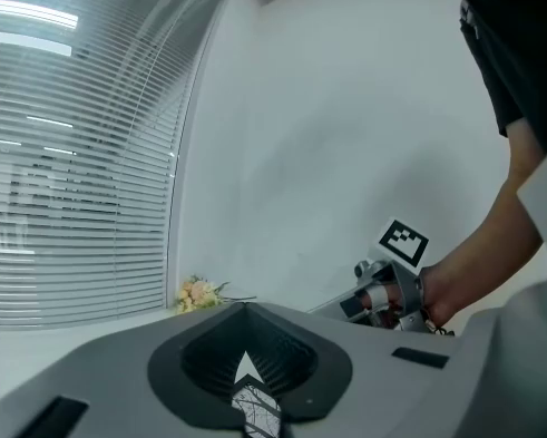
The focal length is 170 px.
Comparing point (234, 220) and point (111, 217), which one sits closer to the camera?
point (111, 217)

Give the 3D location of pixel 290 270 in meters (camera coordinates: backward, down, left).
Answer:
(-0.628, 0.195, -0.066)

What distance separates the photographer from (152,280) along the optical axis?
0.438 m

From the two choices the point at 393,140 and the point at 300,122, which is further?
the point at 300,122

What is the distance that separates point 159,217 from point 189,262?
199 mm

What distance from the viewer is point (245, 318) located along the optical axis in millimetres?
98

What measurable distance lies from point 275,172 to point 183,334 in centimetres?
67.9

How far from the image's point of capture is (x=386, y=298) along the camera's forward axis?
6.70 inches

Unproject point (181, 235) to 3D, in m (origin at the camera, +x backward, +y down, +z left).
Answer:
(-0.531, 0.059, 0.323)

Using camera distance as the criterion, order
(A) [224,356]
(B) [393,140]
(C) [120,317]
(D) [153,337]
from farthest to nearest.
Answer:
(B) [393,140], (C) [120,317], (A) [224,356], (D) [153,337]

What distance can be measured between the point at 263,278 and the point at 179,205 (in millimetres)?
437

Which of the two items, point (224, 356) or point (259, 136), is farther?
point (259, 136)

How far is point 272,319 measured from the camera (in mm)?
83

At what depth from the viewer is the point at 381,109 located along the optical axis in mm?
488

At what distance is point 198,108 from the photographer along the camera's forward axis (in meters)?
0.555

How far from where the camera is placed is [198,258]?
595 mm

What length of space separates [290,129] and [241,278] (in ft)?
2.249

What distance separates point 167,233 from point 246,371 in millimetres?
463

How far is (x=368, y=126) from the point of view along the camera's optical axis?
1.686 ft

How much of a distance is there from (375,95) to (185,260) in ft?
3.012

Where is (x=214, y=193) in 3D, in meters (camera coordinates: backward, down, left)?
(-0.657, -0.107, 0.242)

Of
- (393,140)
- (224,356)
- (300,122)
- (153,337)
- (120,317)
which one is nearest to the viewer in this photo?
(153,337)

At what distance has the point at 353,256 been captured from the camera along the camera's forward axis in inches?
20.66
